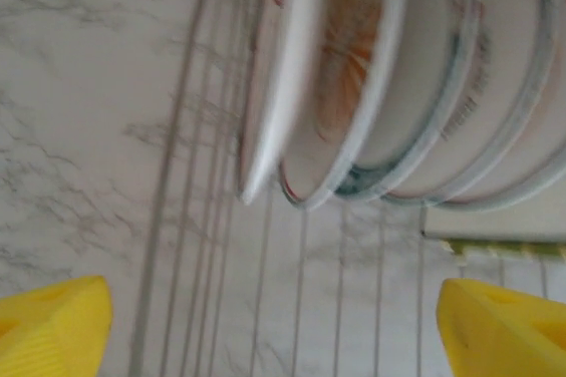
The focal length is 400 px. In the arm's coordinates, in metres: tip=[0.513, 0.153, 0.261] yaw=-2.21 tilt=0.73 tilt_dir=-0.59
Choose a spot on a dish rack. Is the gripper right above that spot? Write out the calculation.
Dish rack: pixel (266, 291)
Going straight down, the gripper lands at: (288, 276)
Error right in the picture ≈ -0.019 m
Error up in the picture ≈ -0.012 m
Picture right, in the arm's axes = (cos(yaw), sin(yaw)) = (cos(-2.21), sin(-2.21)) = (-0.597, -0.803)
Picture up, in the arm's axes = (-sin(yaw), cos(yaw)) = (0.803, -0.597)
Move = error right * picture right + error up * picture up = -0.019 * (-0.597, -0.803) + (-0.012) * (0.803, -0.597) = (0.002, 0.022) m
New position = tip + move = (0.513, 0.153) + (0.002, 0.022) = (0.515, 0.175) m
Length of the move = sqrt(0.002^2 + 0.022^2) = 0.022 m
Lined up (within 0.02 m)? 0.022 >= 0.02, so no
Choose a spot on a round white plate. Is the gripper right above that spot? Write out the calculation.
Round white plate: pixel (290, 26)
Going straight down, the gripper lands at: (288, 276)
Error right in the picture ≈ 0.005 m
Error up in the picture ≈ 0.102 m
Picture right, in the arm's axes = (cos(yaw), sin(yaw)) = (cos(-2.21), sin(-2.21)) = (-0.597, -0.803)
Picture up, in the arm's axes = (-sin(yaw), cos(yaw)) = (0.803, -0.597)
Move = error right * picture right + error up * picture up = 0.005 * (-0.597, -0.803) + 0.102 * (0.803, -0.597) = (0.079, -0.065) m
New position = tip + move = (0.513, 0.153) + (0.079, -0.065) = (0.592, 0.088) m
Length of the move = sqrt(0.079^2 + (-0.065)^2) = 0.102 m
Lined up (within 0.02 m)? 0.102 >= 0.02, so no
